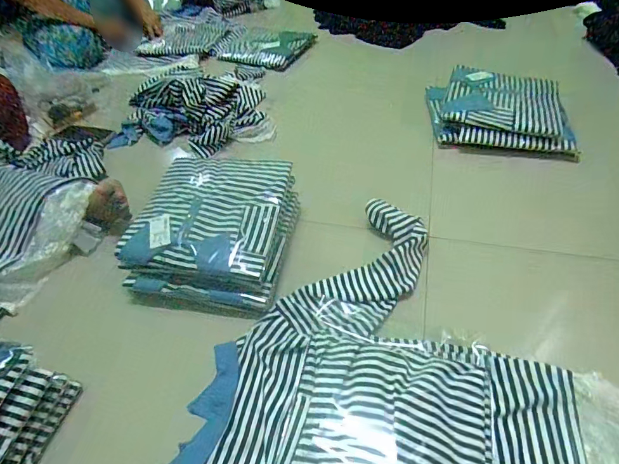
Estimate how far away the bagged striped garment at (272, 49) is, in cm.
141.3
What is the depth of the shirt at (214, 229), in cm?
73.1
